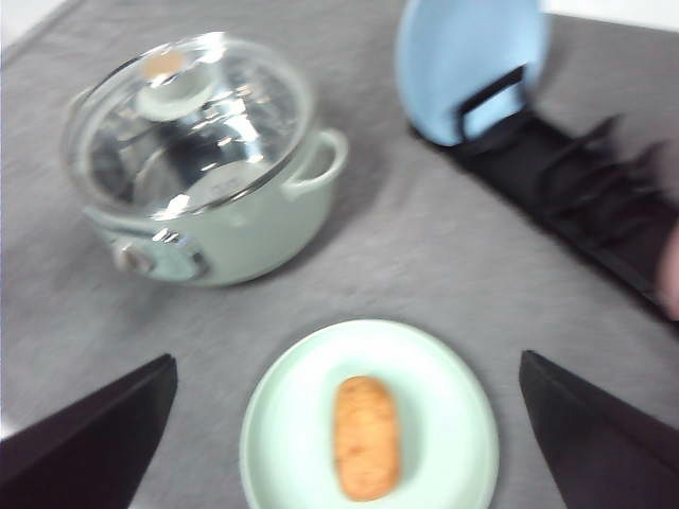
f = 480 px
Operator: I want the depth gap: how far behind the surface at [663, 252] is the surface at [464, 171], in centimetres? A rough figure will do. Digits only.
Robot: 9
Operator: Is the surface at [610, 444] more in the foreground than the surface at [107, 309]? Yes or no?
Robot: yes
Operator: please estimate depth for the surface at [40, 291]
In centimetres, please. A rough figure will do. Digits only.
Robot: 53
